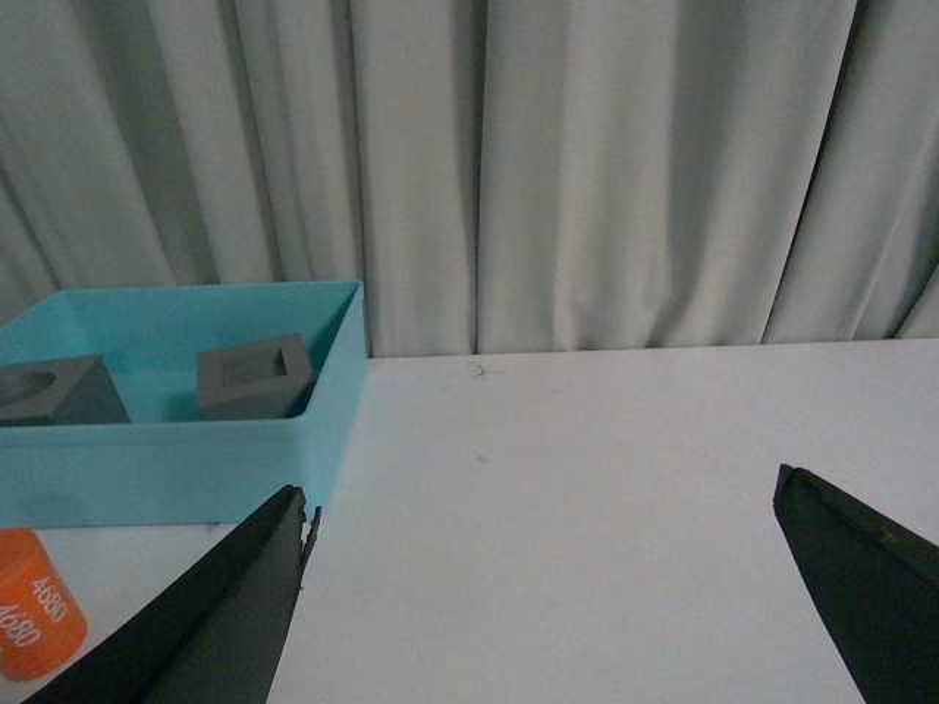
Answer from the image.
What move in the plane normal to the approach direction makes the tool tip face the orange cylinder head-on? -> 10.0 inches to the left and 9.2 inches down.
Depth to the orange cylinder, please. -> Approximately 13.2 inches.
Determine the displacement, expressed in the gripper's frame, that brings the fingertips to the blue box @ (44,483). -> 12.3 inches to the left, 8.5 inches down and 9.3 inches forward.
